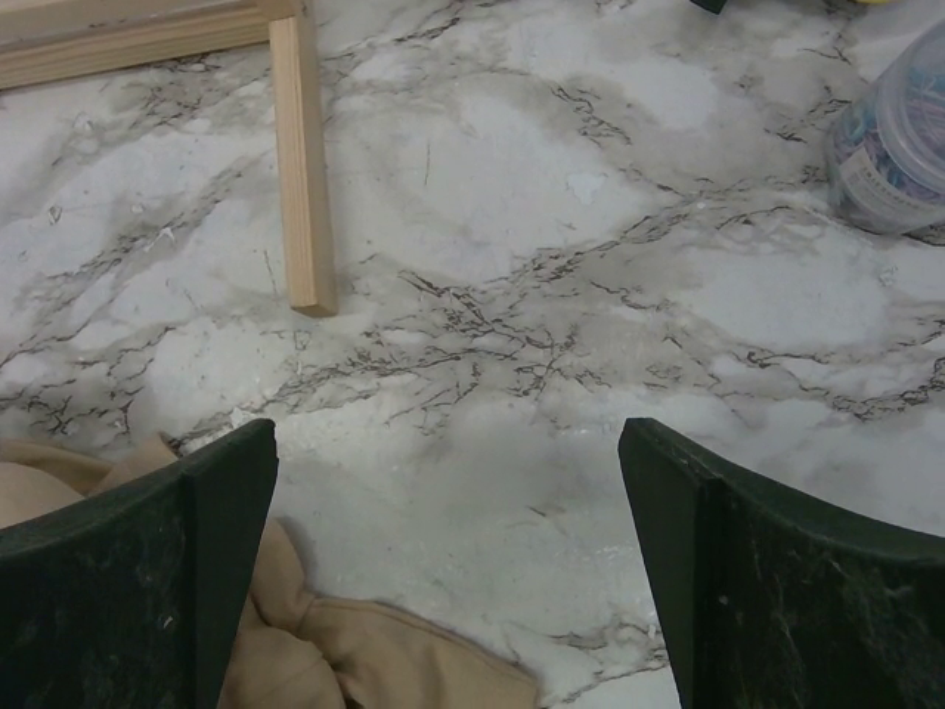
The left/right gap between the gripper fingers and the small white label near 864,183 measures 15.1cm right.
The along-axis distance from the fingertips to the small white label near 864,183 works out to 9.9cm.
